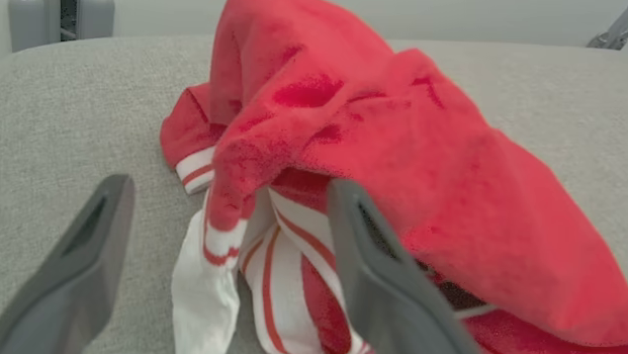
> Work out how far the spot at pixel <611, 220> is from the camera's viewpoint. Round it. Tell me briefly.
13 in.
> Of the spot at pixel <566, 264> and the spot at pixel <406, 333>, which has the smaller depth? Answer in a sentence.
That would be the spot at pixel <406, 333>.
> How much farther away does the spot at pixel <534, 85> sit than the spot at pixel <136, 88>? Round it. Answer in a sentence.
The spot at pixel <534, 85> is farther by 6 in.
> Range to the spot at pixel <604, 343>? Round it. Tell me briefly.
About 7 in from the camera.
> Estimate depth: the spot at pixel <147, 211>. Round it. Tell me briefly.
About 9 in.
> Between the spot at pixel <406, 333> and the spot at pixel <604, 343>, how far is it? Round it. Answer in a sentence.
That's roughly 6 in.
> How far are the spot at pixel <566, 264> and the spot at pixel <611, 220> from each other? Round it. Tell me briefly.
Roughly 7 in in a straight line.
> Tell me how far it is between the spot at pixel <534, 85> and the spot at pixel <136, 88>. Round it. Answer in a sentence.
It's about 13 in.
